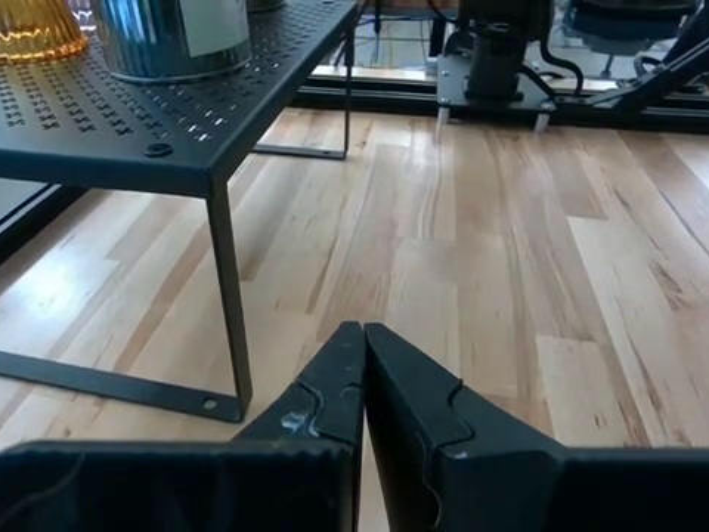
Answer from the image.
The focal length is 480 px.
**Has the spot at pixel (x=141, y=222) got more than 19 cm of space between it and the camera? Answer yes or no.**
Yes

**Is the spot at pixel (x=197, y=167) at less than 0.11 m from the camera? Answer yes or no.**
No

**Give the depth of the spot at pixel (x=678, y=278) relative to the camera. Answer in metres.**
0.349 m

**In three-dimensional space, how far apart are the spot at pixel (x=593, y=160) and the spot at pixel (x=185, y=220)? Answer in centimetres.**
40.5 cm

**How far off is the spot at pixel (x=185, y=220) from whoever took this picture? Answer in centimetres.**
38.6 cm

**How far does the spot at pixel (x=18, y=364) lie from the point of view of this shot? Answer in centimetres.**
25.7 cm

